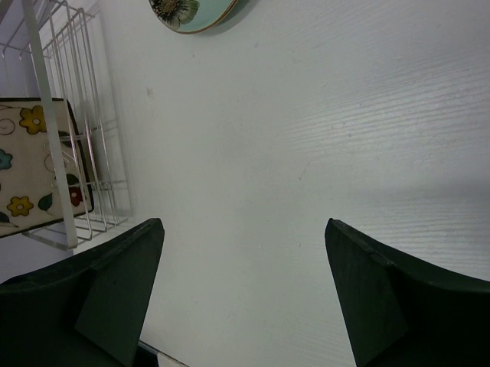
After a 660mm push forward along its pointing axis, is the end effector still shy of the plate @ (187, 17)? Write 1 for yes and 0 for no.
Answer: 0
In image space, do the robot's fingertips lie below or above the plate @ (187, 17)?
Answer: below
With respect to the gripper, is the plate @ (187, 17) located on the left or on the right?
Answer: left
